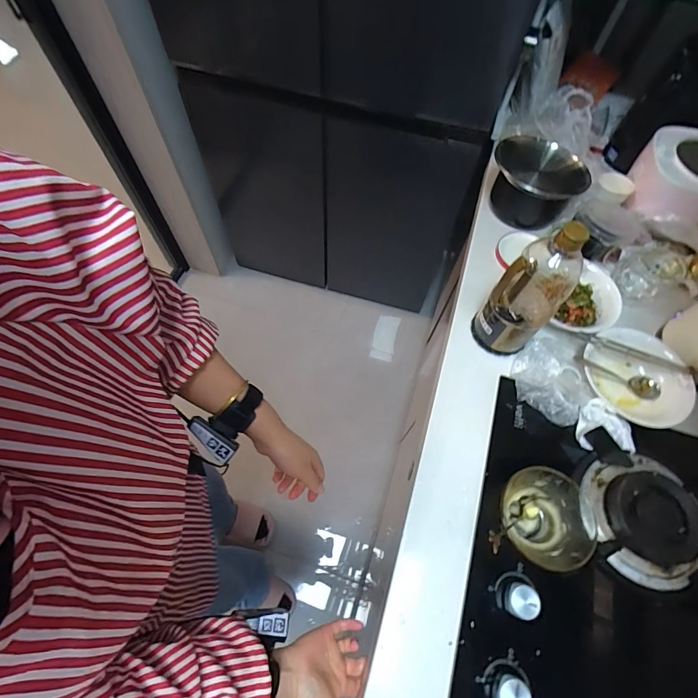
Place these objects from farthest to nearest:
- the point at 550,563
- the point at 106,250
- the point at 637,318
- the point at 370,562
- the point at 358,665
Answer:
the point at 370,562 → the point at 637,318 → the point at 358,665 → the point at 550,563 → the point at 106,250

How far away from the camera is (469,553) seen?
52.2 centimetres

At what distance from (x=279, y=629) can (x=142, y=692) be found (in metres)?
0.17

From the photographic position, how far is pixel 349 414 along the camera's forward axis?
1.41 m

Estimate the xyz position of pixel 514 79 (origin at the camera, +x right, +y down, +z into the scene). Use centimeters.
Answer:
(40.3, -65.5, 90.2)

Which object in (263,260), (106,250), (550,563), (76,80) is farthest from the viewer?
(263,260)

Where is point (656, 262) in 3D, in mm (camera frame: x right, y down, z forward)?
(599, -168, 722)

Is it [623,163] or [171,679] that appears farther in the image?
[623,163]

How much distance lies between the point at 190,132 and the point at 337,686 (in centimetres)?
128.5

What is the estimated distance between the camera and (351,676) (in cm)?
50.5

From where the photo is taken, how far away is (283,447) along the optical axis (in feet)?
1.57

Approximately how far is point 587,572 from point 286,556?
835mm

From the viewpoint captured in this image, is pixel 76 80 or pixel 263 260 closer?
pixel 76 80

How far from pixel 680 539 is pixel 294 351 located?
1.26 meters

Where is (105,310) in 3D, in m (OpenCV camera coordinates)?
(-0.171, -0.027, 0.261)

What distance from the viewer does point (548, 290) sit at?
58.2 centimetres

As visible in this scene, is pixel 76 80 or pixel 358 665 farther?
pixel 76 80

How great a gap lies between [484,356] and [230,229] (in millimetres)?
1115

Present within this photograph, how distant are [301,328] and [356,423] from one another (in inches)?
17.94

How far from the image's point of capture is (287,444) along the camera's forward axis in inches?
18.95

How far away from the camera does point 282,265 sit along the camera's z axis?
1.52 metres

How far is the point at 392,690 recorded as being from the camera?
459 millimetres

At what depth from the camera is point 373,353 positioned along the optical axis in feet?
4.95
